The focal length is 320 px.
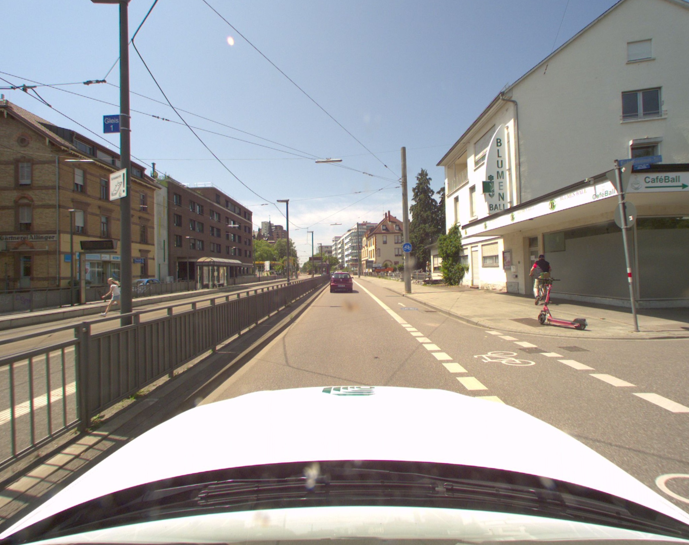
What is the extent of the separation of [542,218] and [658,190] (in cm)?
426

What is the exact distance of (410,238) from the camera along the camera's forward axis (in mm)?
46283

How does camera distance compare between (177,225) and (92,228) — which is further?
(177,225)

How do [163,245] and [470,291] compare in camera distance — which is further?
[163,245]

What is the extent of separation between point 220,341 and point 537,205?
34.1 feet

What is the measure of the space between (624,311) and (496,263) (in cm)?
925

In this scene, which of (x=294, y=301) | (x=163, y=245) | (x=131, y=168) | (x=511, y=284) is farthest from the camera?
(x=163, y=245)

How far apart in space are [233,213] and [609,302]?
2681 inches

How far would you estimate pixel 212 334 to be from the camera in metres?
5.66

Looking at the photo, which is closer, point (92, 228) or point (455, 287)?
point (455, 287)

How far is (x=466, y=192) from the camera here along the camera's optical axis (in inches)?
874

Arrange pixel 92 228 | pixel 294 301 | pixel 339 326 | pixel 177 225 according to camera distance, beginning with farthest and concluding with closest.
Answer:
pixel 177 225
pixel 92 228
pixel 294 301
pixel 339 326

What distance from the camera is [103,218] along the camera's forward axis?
32087 mm

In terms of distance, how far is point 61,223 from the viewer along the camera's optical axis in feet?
87.6

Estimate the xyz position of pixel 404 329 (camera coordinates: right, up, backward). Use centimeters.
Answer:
(154, -144, -828)

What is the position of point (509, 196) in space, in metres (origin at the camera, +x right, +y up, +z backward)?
(8.48, 3.81, -16.44)

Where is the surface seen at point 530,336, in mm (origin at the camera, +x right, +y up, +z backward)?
(4130, -1392, -7209)

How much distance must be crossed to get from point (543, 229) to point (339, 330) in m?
10.8

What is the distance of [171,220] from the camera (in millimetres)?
43661

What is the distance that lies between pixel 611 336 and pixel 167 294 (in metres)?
26.3

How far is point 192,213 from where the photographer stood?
164 ft

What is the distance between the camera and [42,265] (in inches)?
1043

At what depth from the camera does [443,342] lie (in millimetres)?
6643
